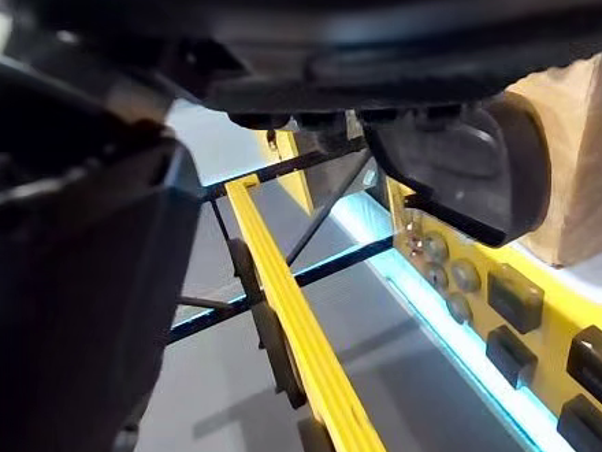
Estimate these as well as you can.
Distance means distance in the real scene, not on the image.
The vector from pixel (x=36, y=202) to pixel (x=111, y=19) has a length of 2.5 cm.
In the depth comparison of pixel (x=36, y=202) and pixel (x=501, y=340), the closer one is pixel (x=36, y=202).
The direct distance between pixel (x=501, y=340) and pixel (x=593, y=217) works out to 79.1 cm.
Of pixel (x=593, y=217) and pixel (x=111, y=19), the more remote from the camera is pixel (x=593, y=217).
Along the camera's viewing axis, pixel (x=528, y=319) is 91.0 cm out.
The camera is separated from pixel (x=186, y=59) by 6.1 cm.
Relative to the camera, pixel (x=517, y=151) sits at a depth of 30.5 cm.
The Euclidean distance from pixel (x=528, y=319) to pixel (x=517, y=151) measures 74.3 cm.
